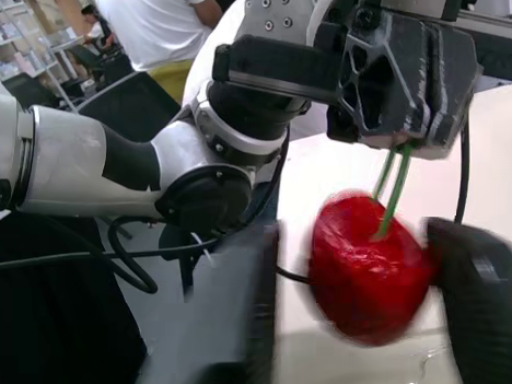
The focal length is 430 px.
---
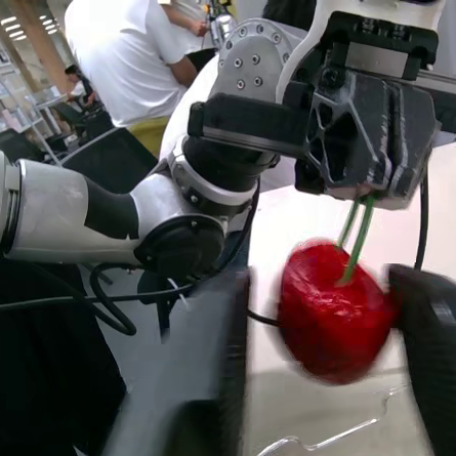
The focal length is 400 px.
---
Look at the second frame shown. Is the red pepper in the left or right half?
right
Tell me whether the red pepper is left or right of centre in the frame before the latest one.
right
